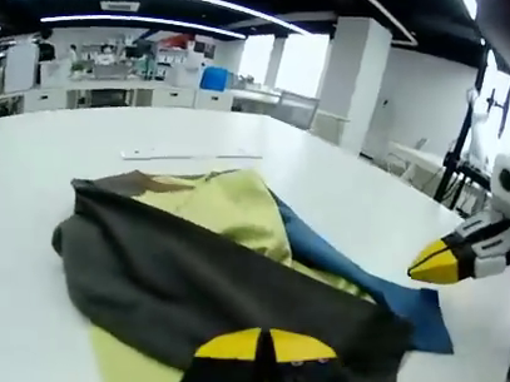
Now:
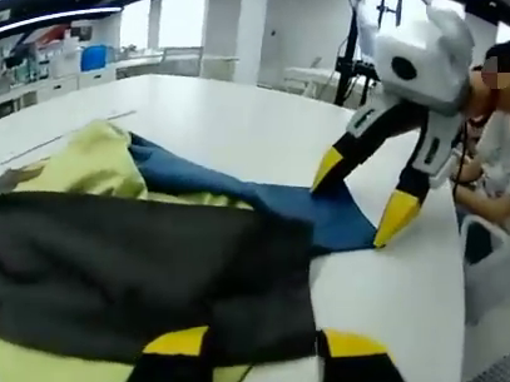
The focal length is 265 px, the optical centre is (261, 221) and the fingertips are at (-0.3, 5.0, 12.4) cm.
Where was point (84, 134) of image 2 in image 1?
[235, 180]
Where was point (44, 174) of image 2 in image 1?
[189, 203]
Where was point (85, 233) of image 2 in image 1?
[235, 281]
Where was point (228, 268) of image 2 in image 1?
[350, 347]
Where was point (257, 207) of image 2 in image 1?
[380, 303]
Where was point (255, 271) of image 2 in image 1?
[365, 353]
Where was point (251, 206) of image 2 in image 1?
[375, 300]
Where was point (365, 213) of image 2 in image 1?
[446, 323]
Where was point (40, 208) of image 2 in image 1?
[191, 240]
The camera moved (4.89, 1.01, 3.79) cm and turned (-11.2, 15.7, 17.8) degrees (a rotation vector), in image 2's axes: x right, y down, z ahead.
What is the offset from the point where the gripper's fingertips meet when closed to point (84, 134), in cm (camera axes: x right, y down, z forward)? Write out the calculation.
Same point in image 1: (235, 180)
Lens distortion: too large to triangulate
Depth ≈ 19.2 cm
Right of the camera ≈ -16.2 cm
Down from the camera ≈ -8.0 cm
From the fingertips = (right, down, depth) − fingertips = (-16.2, -8.0, 19.2) − (-0.3, 5.0, 12.4) = (-15.9, -13.0, 6.8) cm
Would the fingertips close on that exact spot? no
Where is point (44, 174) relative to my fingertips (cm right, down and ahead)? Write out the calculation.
Same point in image 1: (189, 203)
Lens distortion: too large to triangulate
Depth ≈ 16.8 cm
Right of the camera ≈ -18.7 cm
Down from the camera ≈ -4.1 cm
From the fingertips = (right, down, depth) − fingertips = (-18.7, -4.1, 16.8) − (-0.3, 5.0, 12.4) = (-18.4, -9.1, 4.4) cm
Would the fingertips close on that exact spot? no
